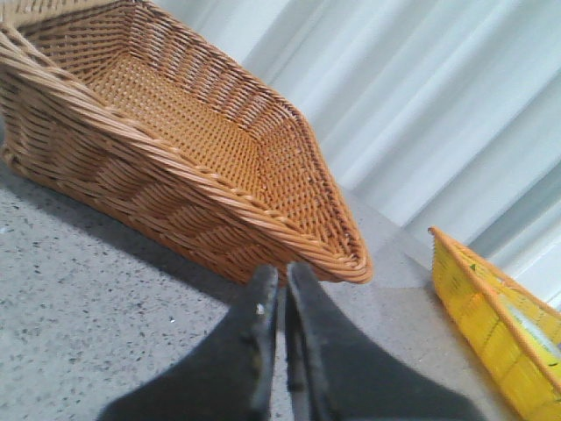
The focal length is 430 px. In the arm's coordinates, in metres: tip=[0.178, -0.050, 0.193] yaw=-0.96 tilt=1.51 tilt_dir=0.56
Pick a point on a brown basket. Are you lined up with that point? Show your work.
Brown basket: at (175, 157)
Where the gripper would land, going straight down: below the image
Gap right in the image ≈ -0.043 m
Gap up in the image ≈ 0.089 m
Image right, in the arm's axes = (cos(yaw), sin(yaw)) = (cos(-0.96), sin(-0.96)) = (0.574, -0.819)
Image up, in the arm's axes = (-sin(yaw), cos(yaw)) = (0.819, 0.574)
Move = gap right × image right + gap up × image up = -0.043 × (0.574, -0.819) + 0.089 × (0.819, 0.574) = (0.048, 0.086) m
New position = tip + move = (0.178, -0.050) + (0.048, 0.086) = (0.226, 0.036) m
Distance to move = √(0.048² + 0.086²) = 0.098 m
Lined up (within 0.02 m)? 0.098 ≥ 0.02, so no
